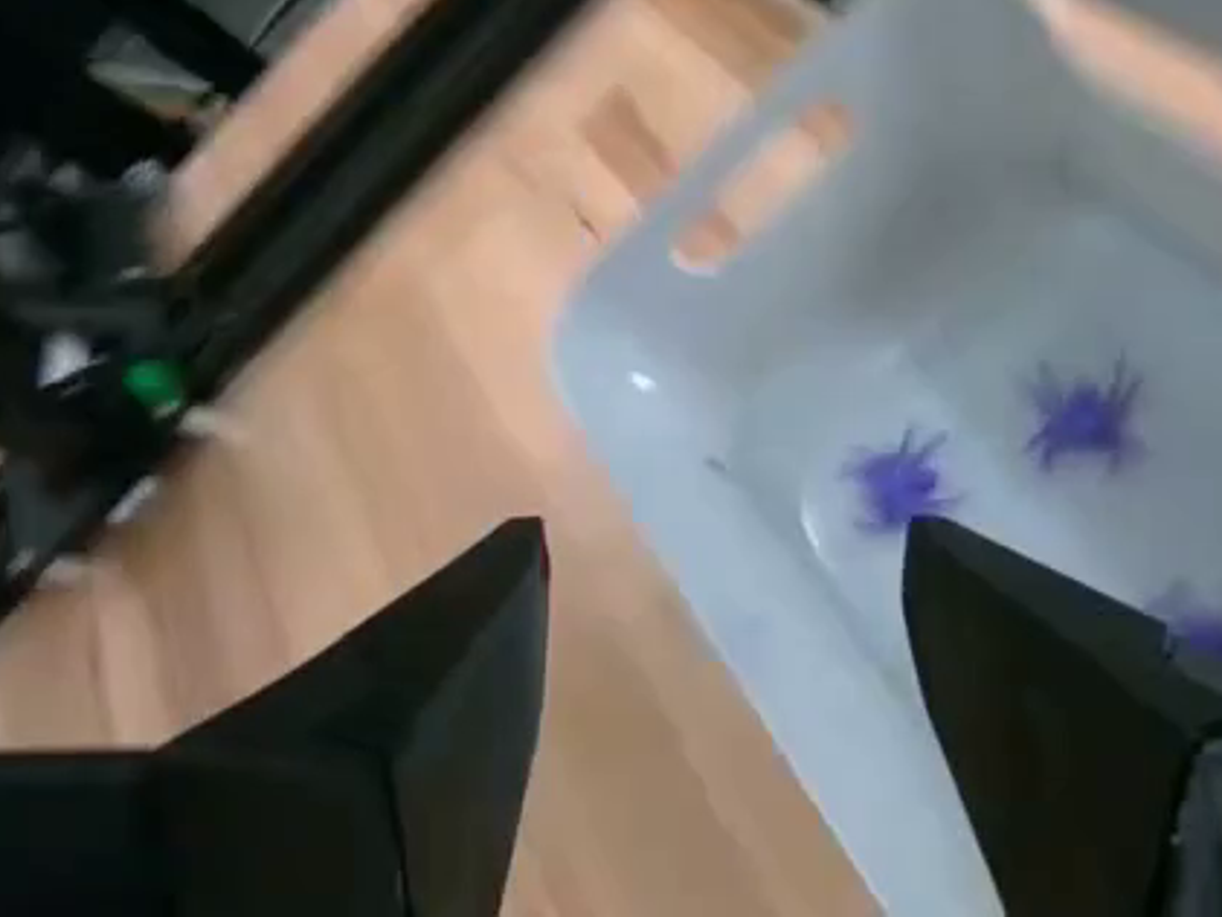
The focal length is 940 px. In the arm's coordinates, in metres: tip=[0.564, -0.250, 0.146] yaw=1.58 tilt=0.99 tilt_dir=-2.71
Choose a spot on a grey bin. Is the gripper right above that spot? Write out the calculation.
Grey bin: at (663, 369)
Spot straight below the gripper: (1025, 728)
Gap right in the picture: about -0.062 m
Gap up in the picture: about 0.087 m
Picture right, in the arm's axes = (cos(yaw), sin(yaw)) = (cos(1.58), sin(1.58)) = (-0.009, 1.000)
Picture up, in the arm's axes = (-sin(yaw), cos(yaw)) = (-1.000, -0.009)
Move = gap right * picture right + gap up * picture up = -0.062 * (-0.009, 1.000) + 0.087 * (-1.000, -0.009) = (-0.086, -0.063) m
Target = tip + move = (0.564, -0.250) + (-0.086, -0.063) = (0.478, -0.313) m
Distance to move = sqrt((-0.086)^2 + (-0.063)^2) = 0.107 m
Lined up (within 0.02 m)? 0.107 >= 0.02, so no
